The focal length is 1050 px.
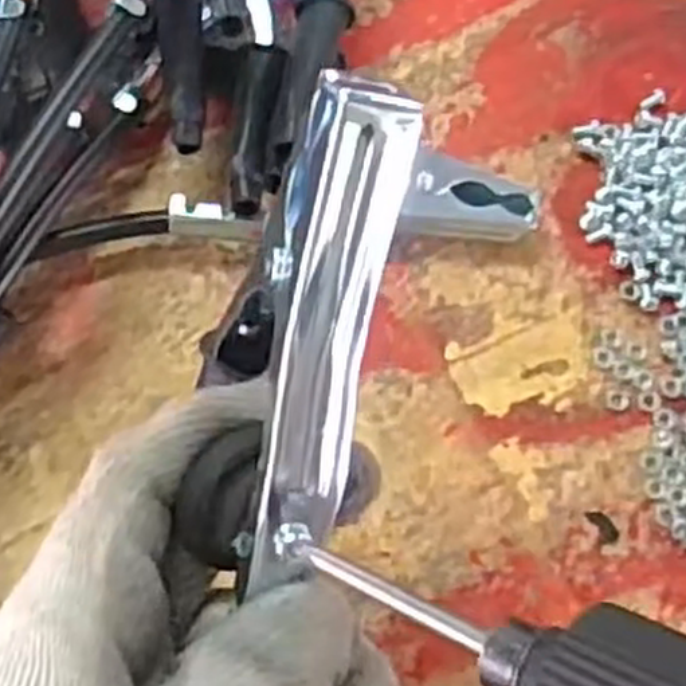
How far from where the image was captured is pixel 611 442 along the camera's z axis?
39.5 cm

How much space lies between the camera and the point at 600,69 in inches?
17.17

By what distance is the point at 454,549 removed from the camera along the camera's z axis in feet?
1.259

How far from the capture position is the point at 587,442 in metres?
0.395

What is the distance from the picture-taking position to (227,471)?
0.774 ft

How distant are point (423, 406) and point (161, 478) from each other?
17.4cm

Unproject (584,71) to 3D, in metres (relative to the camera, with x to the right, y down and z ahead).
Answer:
(0.103, -0.115, 0.436)

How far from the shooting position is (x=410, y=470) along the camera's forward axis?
1.276 ft

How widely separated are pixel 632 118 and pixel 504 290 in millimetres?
94

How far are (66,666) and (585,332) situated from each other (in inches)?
9.84

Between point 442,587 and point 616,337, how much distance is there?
11.4 centimetres

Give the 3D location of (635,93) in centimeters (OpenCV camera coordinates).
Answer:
(12.3, -10.5, 43.2)

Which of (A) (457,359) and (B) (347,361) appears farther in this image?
(A) (457,359)

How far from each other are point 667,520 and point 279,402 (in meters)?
0.216

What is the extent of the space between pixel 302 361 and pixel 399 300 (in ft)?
0.607

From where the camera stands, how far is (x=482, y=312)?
406mm

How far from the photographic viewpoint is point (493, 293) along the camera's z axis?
0.409m

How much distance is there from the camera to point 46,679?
0.702ft

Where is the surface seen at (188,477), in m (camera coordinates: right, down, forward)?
(-0.034, 0.029, 0.239)
